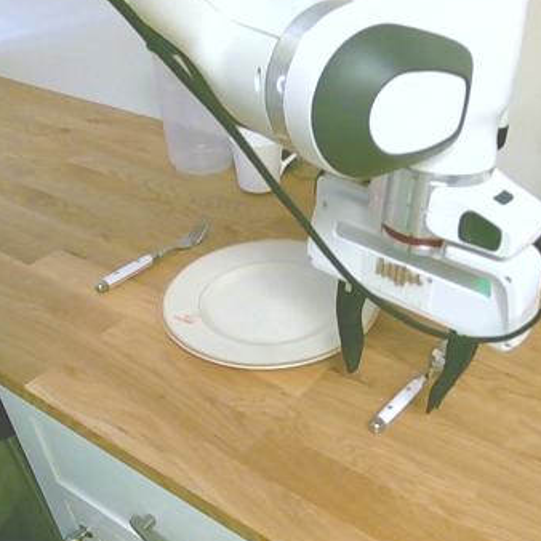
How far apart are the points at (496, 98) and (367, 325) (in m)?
0.238
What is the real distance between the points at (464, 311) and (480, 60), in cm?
17.6
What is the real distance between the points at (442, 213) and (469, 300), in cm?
7.4
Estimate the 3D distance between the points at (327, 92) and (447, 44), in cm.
7.8
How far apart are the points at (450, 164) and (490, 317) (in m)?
0.117
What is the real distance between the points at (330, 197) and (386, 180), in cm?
8.1
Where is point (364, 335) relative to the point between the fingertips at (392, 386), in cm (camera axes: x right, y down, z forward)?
-2.7, -4.7, 0.0
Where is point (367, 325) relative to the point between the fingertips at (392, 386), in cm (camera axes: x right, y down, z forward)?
-2.4, -5.6, -0.3
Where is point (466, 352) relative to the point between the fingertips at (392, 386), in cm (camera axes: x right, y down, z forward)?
5.2, -3.3, -6.9
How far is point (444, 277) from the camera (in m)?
0.477
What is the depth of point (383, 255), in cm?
50.4
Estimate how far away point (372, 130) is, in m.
0.342
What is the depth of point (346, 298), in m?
0.559
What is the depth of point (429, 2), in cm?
35.0
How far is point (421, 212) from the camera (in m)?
0.437
